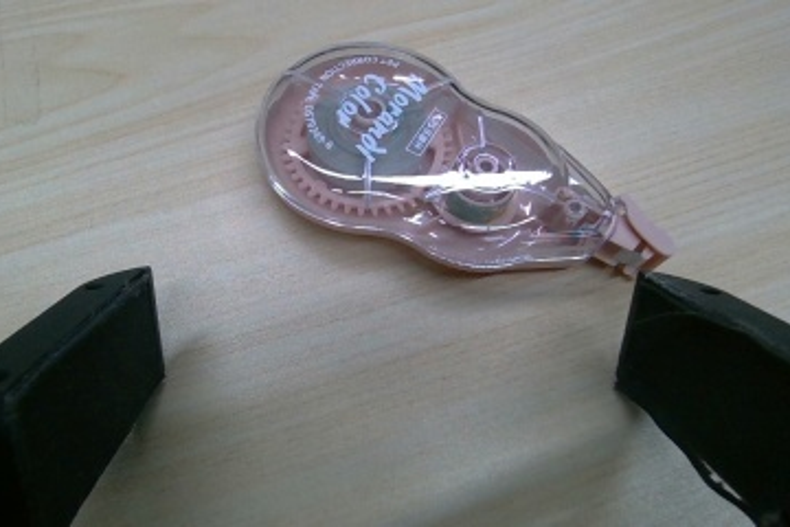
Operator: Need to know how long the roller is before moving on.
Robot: approx. 93 millimetres
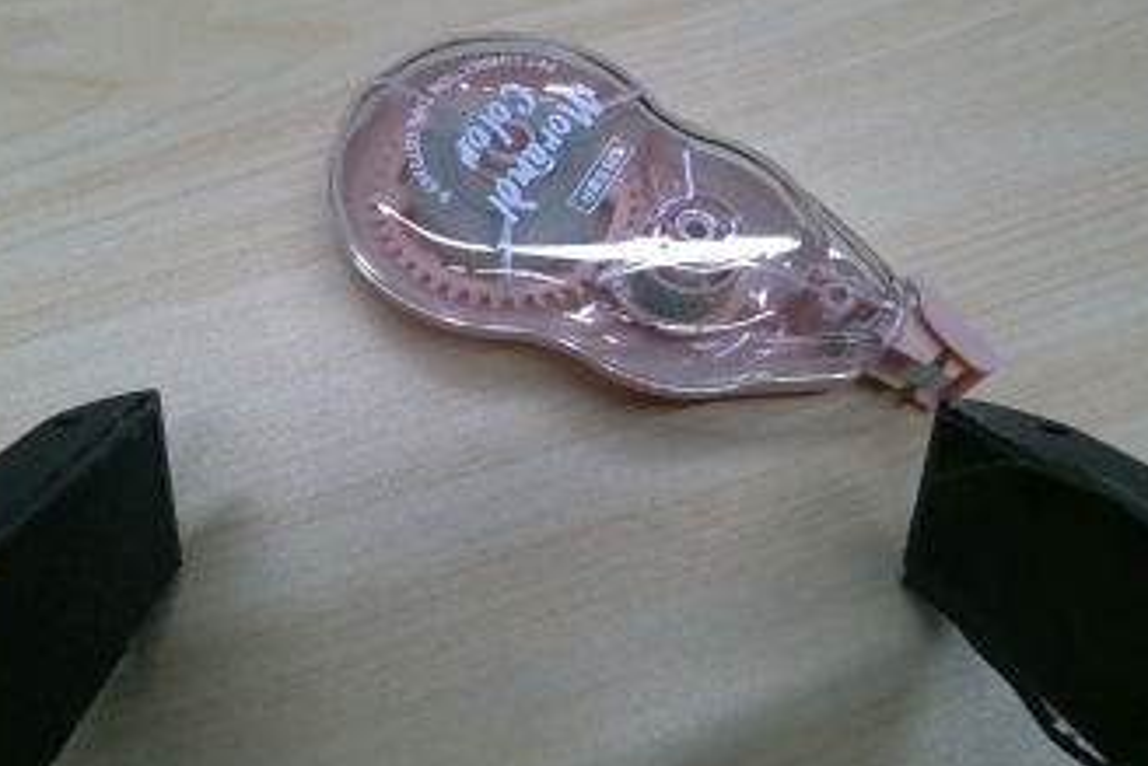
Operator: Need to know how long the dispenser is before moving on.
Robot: approx. 93 millimetres
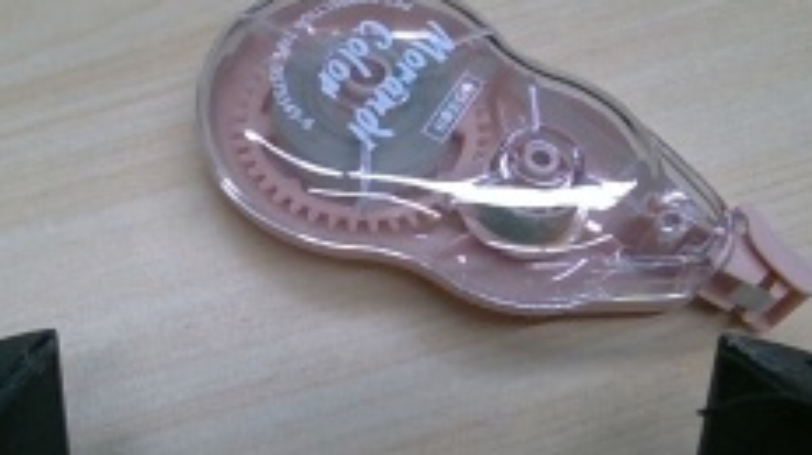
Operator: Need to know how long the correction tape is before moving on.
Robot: approx. 93 millimetres
